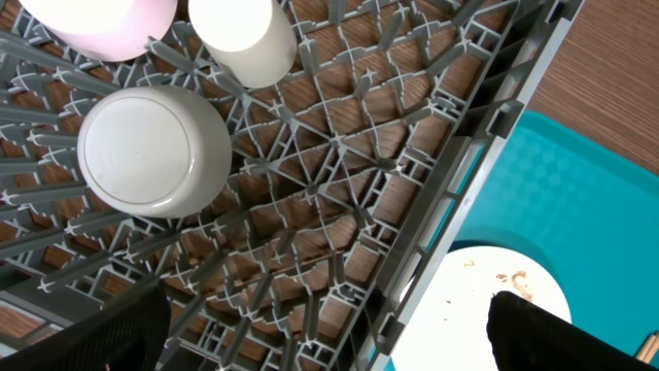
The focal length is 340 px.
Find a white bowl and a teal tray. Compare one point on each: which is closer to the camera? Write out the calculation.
White bowl: pixel (154, 140), depth: about 25.0 cm
Teal tray: pixel (566, 207), depth: about 35.2 cm
Depths: 25.0 < 35.2
Closer to the camera: white bowl
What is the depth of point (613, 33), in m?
0.340
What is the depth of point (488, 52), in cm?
32.5
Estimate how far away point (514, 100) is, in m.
0.247
